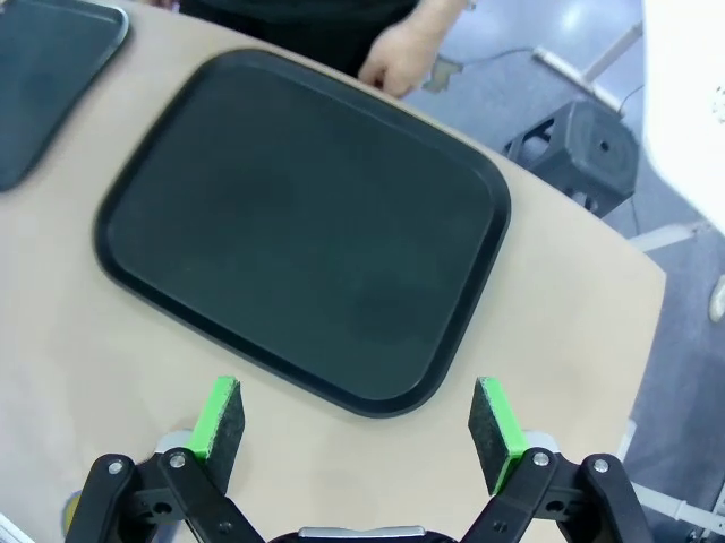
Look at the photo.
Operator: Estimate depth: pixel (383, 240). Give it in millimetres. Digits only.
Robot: 360
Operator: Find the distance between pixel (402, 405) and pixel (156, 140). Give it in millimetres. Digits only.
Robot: 333
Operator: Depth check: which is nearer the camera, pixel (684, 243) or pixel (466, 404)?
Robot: pixel (466, 404)
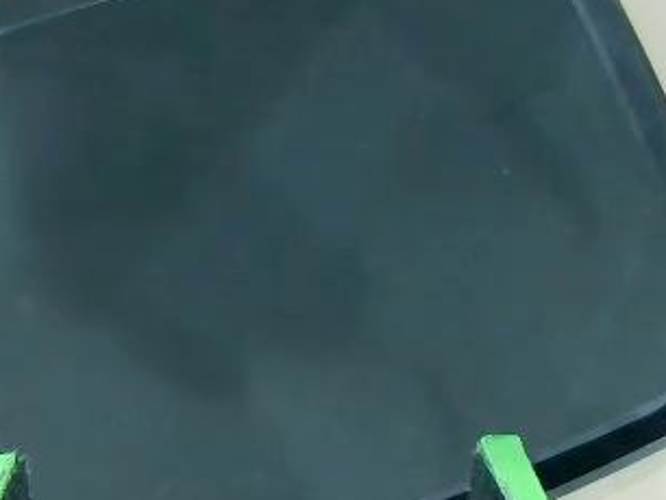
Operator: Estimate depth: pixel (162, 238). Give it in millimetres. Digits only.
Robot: 300
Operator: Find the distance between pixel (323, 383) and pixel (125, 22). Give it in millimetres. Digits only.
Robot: 171
